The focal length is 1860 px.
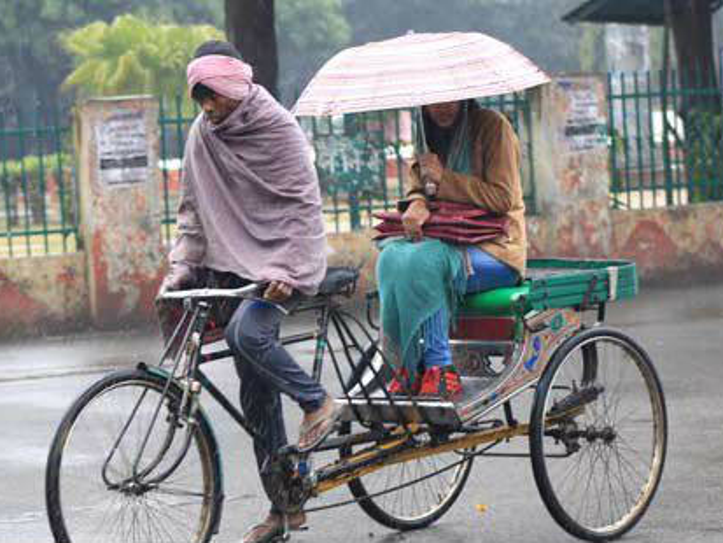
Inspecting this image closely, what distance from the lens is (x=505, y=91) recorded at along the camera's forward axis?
19.9 ft

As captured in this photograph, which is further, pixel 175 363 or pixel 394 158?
pixel 394 158

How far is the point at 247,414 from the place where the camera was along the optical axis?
598 centimetres

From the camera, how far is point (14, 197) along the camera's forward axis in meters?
15.6

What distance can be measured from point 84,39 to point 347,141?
46.3 meters

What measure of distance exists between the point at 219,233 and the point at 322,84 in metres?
0.73

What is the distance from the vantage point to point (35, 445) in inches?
339

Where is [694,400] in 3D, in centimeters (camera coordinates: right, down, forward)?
(166, 64, 927)

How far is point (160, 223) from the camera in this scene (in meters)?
13.7

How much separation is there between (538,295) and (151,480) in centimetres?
155

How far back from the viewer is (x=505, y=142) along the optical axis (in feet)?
21.0

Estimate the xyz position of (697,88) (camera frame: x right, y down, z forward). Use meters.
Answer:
(2.90, -1.58, 16.10)

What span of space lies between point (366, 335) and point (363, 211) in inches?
325

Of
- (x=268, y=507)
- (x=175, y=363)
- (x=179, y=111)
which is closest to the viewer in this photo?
(x=175, y=363)

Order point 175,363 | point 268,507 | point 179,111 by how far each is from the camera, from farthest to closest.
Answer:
point 179,111 → point 268,507 → point 175,363

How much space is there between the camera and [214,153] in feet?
19.3

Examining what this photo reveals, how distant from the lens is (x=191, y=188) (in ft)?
19.5

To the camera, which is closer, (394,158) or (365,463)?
(365,463)

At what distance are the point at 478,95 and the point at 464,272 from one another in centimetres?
61

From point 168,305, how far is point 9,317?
310 inches

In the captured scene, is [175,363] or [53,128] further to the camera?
[53,128]

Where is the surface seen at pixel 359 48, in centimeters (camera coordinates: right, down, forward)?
(-1, -76, 634)

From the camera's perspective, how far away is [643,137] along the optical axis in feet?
54.2
